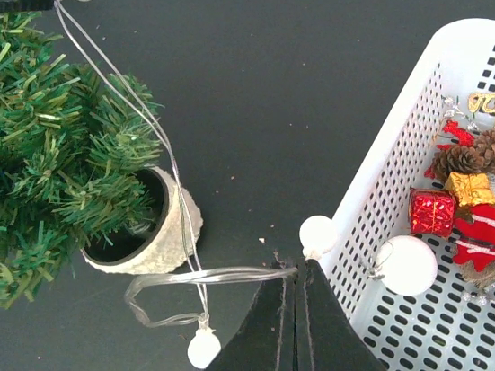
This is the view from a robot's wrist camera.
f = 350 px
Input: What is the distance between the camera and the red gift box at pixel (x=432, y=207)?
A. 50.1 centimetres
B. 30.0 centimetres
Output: B
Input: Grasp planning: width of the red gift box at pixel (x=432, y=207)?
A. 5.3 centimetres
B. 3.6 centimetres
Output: B
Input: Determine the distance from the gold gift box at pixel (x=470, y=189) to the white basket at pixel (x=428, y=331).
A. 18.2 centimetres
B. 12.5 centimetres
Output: B
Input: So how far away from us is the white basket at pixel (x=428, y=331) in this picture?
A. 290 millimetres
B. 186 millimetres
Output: A
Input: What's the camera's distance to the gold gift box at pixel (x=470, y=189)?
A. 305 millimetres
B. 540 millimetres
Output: A
